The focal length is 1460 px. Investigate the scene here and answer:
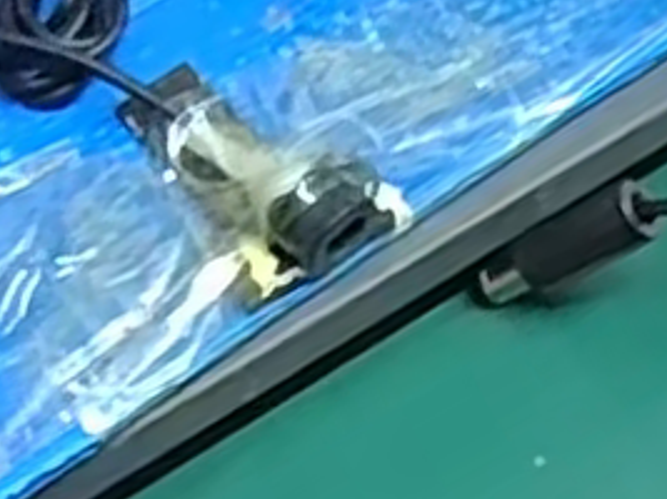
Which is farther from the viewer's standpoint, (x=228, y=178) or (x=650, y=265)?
(x=650, y=265)

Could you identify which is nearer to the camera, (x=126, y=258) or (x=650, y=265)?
(x=126, y=258)

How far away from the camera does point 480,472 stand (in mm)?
307

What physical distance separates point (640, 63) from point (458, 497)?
3.98 inches

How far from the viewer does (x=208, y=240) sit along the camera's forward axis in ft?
0.941

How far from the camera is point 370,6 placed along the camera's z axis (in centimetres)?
33.0

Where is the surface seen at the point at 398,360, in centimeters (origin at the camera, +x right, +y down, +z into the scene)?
(1.4, 2.4, 32.1)

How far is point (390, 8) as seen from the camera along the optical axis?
0.329m

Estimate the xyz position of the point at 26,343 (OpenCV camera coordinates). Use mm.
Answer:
(-60, 18, 284)

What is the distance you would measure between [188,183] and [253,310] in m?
0.031

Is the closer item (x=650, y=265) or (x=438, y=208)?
(x=438, y=208)

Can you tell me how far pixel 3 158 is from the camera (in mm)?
312

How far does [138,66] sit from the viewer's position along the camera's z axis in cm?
32.4

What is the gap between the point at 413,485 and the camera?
30.6cm

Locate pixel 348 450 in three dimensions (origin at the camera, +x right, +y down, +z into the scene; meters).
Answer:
(0.003, 0.042, 0.311)

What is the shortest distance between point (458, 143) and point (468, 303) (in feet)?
0.144

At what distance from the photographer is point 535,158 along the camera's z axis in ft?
1.017

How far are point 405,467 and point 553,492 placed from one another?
0.100 ft

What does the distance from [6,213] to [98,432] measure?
5.6 cm

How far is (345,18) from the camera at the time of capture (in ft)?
1.076

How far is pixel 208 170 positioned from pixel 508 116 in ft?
0.209
